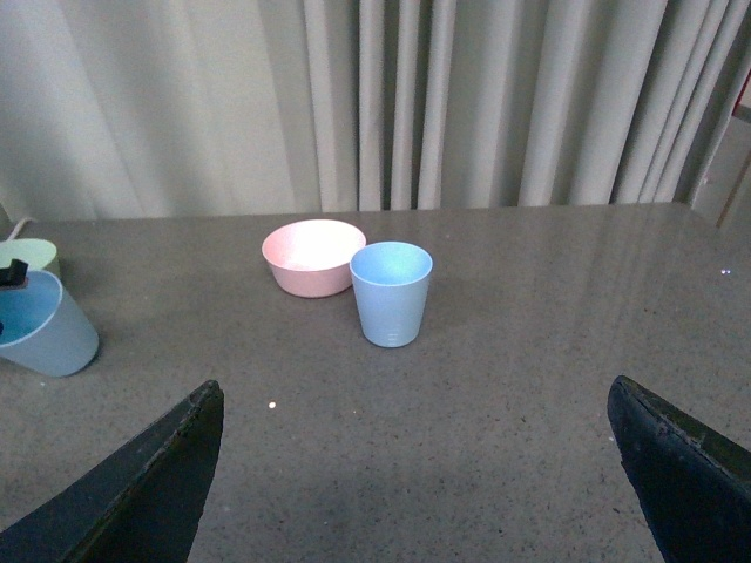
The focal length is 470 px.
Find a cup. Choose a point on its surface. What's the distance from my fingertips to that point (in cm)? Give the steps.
Where the fingertips would meet: pixel (412, 391), depth ≈ 10.0 cm
Cup: pixel (390, 270), depth ≈ 46.8 cm
Ahead = object depth − fingertip depth = 46.8 − 10.0 = 36.8 cm
Right of the fingertips ≈ 0.6 cm
Down from the fingertips ≈ -3.9 cm
Total distance = √(ahead² + right² + down²) = √(36.8² + 0.6² + (-3.9)²) = 37.0 cm
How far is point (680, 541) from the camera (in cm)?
8.0
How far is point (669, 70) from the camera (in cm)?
59.4
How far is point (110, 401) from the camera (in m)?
0.402
